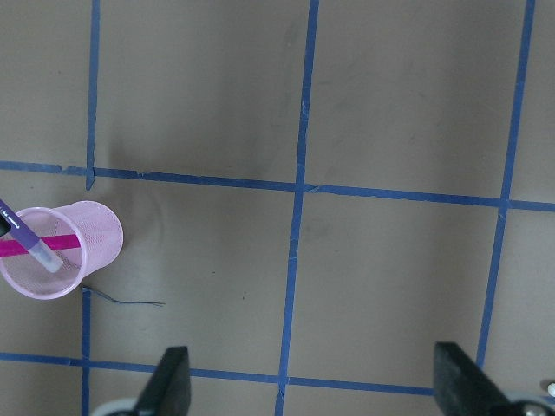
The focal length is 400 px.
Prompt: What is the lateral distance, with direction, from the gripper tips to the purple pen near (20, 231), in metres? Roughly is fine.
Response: 0.24 metres to the left

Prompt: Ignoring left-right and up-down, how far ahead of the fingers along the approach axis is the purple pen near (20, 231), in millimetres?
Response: 192 millimetres

